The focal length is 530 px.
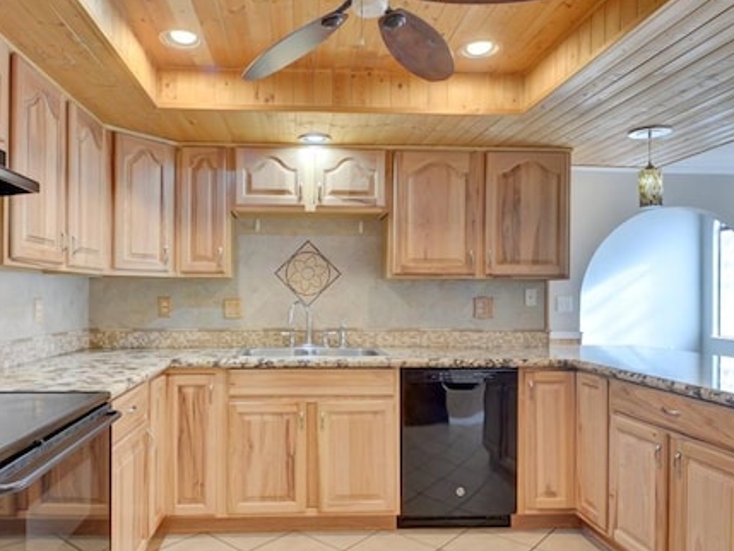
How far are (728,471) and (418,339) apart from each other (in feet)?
5.68

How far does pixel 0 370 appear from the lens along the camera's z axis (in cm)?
204

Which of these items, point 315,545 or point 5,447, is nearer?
point 5,447

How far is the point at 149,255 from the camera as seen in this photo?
2.76 meters

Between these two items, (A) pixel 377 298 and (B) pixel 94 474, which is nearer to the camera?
(B) pixel 94 474

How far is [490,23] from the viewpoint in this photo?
214cm

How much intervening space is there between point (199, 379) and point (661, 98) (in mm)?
2524

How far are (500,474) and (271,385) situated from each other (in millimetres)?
1276

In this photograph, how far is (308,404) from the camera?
2656 millimetres

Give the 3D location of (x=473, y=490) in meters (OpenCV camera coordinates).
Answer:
(0.54, 1.11, 2.82)

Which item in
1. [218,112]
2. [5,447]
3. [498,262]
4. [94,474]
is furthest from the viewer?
[498,262]

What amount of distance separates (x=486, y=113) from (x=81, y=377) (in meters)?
2.17

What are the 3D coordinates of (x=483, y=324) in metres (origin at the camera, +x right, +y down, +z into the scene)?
(0.73, 0.31, 3.49)

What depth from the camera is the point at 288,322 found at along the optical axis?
128 inches

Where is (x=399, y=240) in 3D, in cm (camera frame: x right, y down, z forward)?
(18, -20, 311)

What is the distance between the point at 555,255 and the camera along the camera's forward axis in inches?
128

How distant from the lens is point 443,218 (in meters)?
3.16

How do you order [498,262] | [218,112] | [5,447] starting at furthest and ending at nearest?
1. [498,262]
2. [218,112]
3. [5,447]

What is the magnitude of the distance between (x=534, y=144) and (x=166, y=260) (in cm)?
222

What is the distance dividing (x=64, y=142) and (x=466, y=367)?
2.17 meters

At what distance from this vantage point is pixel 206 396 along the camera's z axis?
2578 mm

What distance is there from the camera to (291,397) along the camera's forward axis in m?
2.64
